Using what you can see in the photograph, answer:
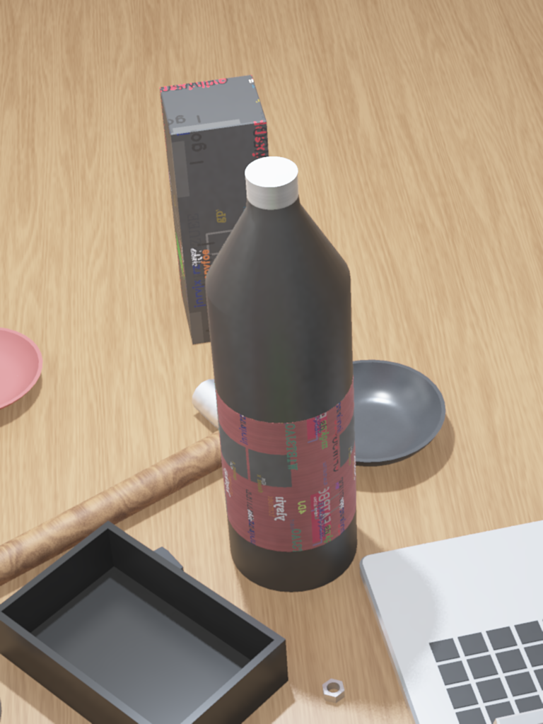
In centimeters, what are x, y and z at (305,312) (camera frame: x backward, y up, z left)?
(-100.8, 2.9, -2.0)

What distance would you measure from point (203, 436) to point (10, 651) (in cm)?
24.1

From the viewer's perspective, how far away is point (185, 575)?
1.120m

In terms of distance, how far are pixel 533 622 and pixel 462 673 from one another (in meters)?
0.063

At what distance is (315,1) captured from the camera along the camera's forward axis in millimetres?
1762

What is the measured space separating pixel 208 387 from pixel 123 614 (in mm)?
207

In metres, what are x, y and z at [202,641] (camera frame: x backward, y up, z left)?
(-1.127, -0.183, 0.045)

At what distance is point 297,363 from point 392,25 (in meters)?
0.776

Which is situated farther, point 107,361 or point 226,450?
point 107,361

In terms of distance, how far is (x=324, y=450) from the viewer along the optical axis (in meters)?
1.084

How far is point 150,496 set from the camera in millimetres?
1211

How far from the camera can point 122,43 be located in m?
1.718

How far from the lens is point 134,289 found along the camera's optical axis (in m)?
1.417

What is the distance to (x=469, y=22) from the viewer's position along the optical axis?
67.55 inches

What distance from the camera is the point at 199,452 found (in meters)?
1.231

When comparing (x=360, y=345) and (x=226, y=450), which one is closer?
(x=226, y=450)

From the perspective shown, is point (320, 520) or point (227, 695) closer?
point (227, 695)
